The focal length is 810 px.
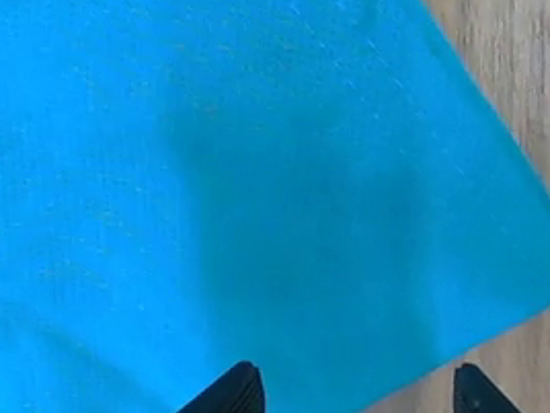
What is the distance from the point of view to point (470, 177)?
0.154 metres

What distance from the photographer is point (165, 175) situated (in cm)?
15.9

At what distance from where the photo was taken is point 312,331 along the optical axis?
0.559ft

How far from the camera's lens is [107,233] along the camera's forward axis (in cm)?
16.6

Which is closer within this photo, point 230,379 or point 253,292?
point 230,379

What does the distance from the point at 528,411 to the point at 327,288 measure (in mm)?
57

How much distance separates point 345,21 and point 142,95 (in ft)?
0.129

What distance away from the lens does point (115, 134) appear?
0.157 m

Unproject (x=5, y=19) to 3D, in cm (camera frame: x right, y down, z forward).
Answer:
(-4.6, -3.2, 14.9)

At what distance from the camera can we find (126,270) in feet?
0.553

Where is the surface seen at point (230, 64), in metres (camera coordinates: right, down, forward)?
(-0.007, -0.025, 0.149)

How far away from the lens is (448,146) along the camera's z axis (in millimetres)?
152

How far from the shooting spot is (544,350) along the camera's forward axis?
6.67 inches

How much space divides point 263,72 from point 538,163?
0.181 feet

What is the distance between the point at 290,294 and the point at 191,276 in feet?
0.067

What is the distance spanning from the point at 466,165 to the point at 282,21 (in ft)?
0.142

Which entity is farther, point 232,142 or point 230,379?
point 232,142

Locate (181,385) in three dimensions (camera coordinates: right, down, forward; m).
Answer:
(-0.020, 0.040, 0.179)

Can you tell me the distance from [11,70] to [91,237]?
0.113ft

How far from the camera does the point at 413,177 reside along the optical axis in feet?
0.507

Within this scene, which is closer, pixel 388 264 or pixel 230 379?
pixel 230 379
